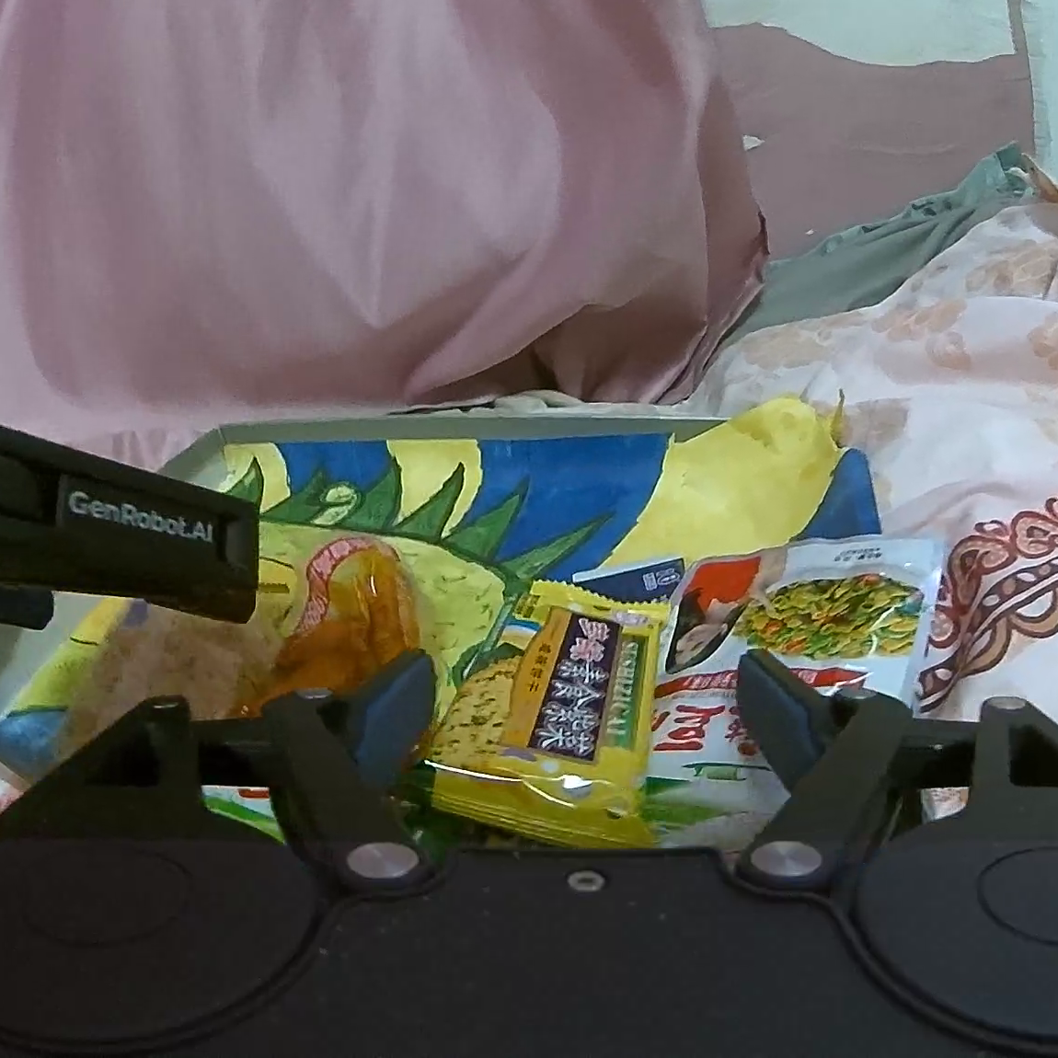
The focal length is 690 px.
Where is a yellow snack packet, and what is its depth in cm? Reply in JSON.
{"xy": [539, 748], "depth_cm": 15.3}
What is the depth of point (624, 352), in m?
0.509
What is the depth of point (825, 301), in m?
0.509
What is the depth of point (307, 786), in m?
0.067
